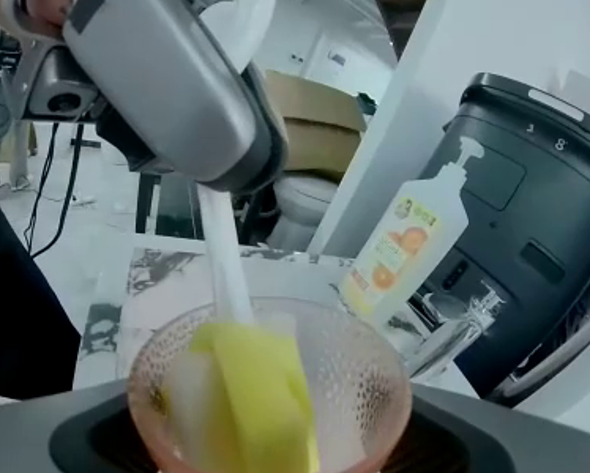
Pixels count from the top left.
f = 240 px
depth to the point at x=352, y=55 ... 317.9 centimeters.
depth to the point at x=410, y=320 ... 36.3 centimeters.
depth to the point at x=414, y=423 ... 6.6 centimeters.
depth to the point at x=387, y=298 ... 33.6 centimeters.
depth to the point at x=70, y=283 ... 92.9 centimeters.
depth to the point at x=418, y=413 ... 6.4 centimeters.
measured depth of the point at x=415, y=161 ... 87.6 centimeters.
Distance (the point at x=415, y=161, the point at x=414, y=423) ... 98.3 centimeters.
